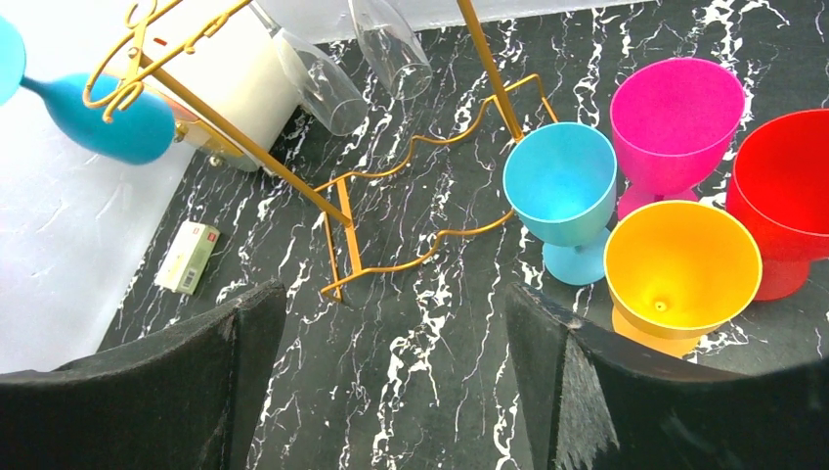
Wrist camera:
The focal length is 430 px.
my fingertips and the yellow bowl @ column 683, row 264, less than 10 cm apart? No
